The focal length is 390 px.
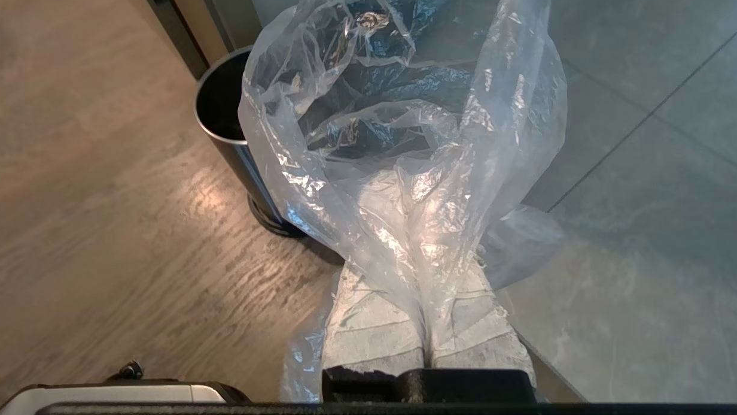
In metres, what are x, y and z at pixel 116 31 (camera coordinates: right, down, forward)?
(-0.768, -0.536, 1.176)

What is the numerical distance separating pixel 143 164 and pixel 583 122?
3.438 ft

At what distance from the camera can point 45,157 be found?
96.0cm

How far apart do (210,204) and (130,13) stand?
2.642 ft

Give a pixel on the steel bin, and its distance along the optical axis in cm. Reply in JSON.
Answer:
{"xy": [226, 111], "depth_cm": 66.4}

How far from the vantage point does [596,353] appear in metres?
0.67

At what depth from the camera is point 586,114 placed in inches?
35.62

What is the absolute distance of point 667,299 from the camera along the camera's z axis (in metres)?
0.70

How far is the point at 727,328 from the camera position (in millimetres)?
676

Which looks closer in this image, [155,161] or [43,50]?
[155,161]

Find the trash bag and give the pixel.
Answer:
[405,140]

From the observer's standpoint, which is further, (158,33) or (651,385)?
(158,33)

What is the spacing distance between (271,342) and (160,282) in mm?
272

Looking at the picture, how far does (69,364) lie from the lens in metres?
0.72

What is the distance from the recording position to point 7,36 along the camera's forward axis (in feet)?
3.94

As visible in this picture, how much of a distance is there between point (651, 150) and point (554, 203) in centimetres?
27.5

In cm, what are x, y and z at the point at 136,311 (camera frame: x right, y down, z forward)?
(-45.6, 20.4, 75.9)

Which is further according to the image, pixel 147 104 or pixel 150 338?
pixel 147 104

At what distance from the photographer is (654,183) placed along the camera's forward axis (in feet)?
2.66
